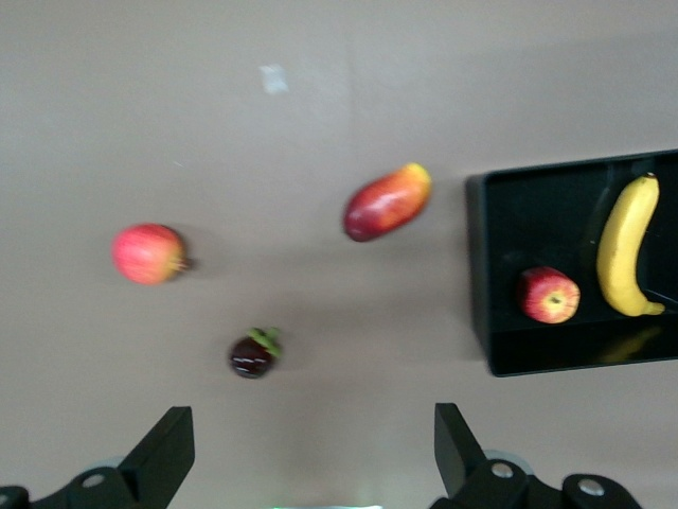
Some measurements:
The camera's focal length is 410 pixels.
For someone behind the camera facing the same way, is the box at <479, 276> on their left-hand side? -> no
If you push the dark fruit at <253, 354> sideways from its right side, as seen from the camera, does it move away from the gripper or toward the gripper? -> away from the gripper
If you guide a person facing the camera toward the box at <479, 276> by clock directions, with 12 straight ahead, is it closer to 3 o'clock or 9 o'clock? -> 9 o'clock
